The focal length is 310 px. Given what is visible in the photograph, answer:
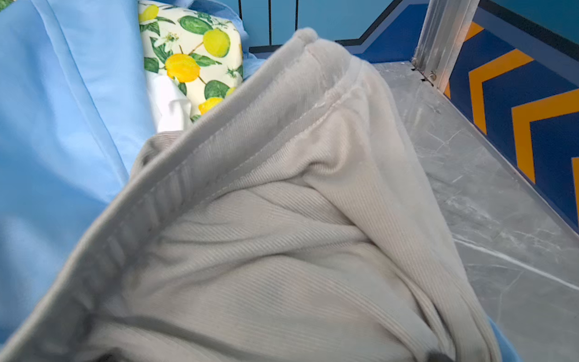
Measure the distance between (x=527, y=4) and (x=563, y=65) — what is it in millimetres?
75

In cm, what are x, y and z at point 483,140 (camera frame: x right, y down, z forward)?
(18.9, -3.6, 31.6)

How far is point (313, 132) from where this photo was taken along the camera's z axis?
0.414 ft

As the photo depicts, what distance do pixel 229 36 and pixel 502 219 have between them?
243 millimetres

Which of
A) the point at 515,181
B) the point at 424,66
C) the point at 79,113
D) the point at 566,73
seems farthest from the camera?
the point at 424,66

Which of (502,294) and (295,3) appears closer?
(502,294)

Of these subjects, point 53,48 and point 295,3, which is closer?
point 53,48

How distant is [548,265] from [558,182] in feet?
0.47

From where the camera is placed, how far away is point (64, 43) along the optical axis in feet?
0.62

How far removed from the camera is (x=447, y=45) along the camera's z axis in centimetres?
43.6

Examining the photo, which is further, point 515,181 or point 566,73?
point 566,73

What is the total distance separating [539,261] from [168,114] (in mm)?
261

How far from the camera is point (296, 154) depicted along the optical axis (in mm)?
123

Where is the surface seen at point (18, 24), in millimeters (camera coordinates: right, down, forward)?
(-168, -90, 185)

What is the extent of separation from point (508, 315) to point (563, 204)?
0.19 metres

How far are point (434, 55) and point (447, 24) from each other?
0.125 feet

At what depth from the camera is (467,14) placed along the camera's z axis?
409 millimetres

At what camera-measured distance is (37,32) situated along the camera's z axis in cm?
19.0

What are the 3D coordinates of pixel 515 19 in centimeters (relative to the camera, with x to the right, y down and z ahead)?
(23.8, -15.9, 34.8)

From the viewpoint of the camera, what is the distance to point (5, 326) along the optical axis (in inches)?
4.10

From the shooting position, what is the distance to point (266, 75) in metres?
0.11

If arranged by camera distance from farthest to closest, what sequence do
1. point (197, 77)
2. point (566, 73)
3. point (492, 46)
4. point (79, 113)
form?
point (492, 46) > point (566, 73) > point (197, 77) > point (79, 113)

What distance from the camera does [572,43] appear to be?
294 mm
